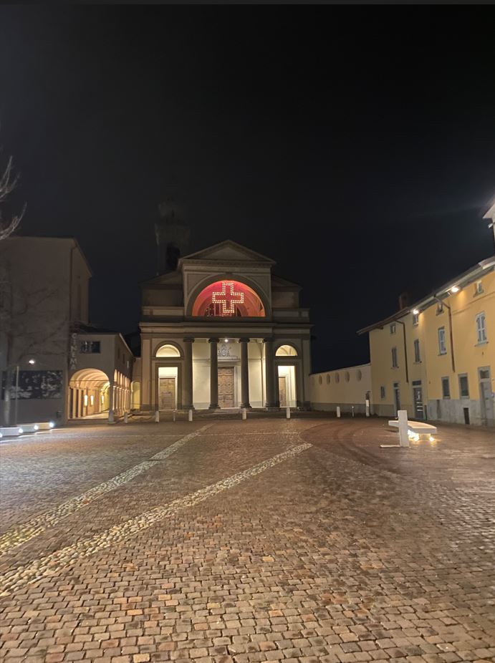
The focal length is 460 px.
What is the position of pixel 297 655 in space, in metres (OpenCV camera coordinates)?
(0.33, 2.16, 3.06)

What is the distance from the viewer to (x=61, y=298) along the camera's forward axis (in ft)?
103

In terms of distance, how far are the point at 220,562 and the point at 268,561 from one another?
51 cm

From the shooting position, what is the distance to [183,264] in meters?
43.4

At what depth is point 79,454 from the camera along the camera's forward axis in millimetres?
13836

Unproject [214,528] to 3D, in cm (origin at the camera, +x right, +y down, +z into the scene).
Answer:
(-43, 256, 596)

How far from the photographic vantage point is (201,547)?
5273 mm

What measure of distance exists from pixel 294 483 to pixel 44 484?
4942mm

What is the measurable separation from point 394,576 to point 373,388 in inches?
1269

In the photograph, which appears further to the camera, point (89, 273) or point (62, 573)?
point (89, 273)

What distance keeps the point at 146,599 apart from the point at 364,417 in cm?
2976

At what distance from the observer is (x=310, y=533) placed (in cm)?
566

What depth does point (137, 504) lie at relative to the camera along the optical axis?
7.40m

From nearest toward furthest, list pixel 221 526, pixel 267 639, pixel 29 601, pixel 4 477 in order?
pixel 267 639 → pixel 29 601 → pixel 221 526 → pixel 4 477

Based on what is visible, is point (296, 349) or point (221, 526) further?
point (296, 349)

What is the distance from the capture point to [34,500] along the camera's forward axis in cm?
769

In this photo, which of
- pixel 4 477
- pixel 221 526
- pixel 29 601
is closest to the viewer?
pixel 29 601

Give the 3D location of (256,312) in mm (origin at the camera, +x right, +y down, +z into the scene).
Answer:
(930, -1895, 45844)

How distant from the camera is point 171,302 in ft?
146

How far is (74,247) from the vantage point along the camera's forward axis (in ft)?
108

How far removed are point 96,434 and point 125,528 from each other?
52.7 ft

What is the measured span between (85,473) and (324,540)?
22.2ft

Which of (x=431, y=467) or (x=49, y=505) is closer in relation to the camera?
(x=49, y=505)
